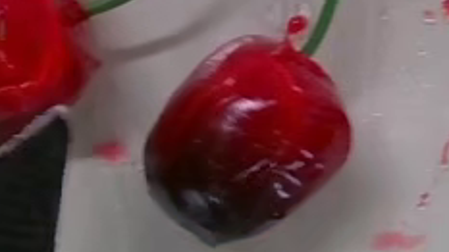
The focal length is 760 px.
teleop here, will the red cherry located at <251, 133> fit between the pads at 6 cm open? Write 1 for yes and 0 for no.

1

